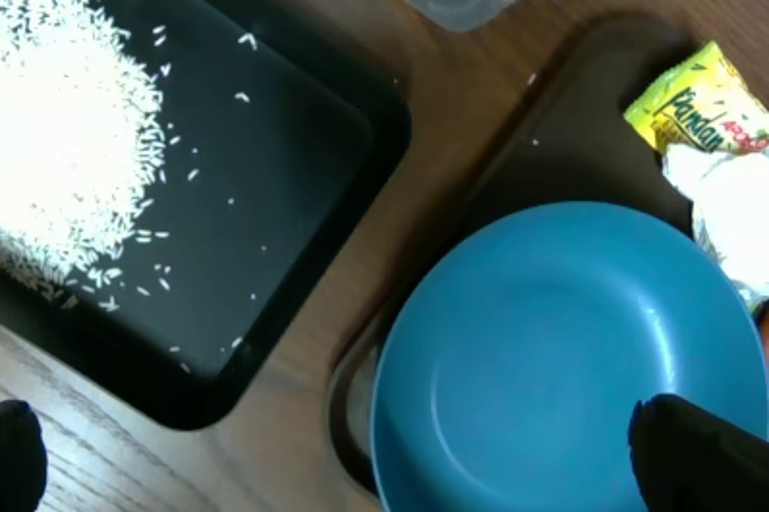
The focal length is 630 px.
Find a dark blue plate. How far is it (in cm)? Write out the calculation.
Pixel: (574, 315)
Endpoints: (377, 380), (765, 377)
Span in the image = sqrt((765 - 377)^2 + (380 - 377)^2) = 388 px
Real span ≈ 19.2 cm
Distance from the camera = focal length * real span / span in the image = 630 * 19.2 / 388 = 31.2 cm
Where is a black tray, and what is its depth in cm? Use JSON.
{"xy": [296, 151], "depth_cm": 32.5}
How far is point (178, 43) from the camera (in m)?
0.318
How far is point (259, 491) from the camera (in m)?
0.318
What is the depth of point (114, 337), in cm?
31.0
